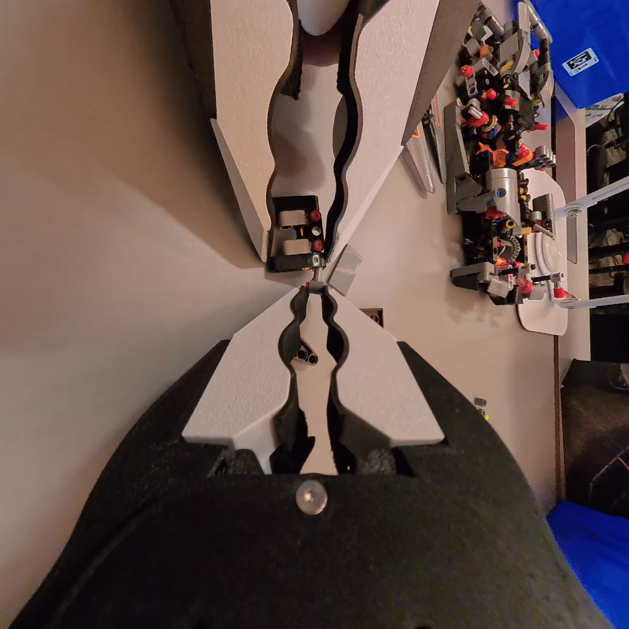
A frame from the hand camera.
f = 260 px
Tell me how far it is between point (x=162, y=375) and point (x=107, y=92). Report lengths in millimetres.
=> That's roughly 123mm.
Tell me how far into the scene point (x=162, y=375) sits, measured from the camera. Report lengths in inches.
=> Depth: 4.7in.
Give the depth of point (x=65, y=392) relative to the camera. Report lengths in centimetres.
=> 10.1cm from the camera.
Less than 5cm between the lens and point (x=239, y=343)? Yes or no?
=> No
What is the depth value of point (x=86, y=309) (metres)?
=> Estimated at 0.105m.
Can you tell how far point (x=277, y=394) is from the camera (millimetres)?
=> 74mm or so.
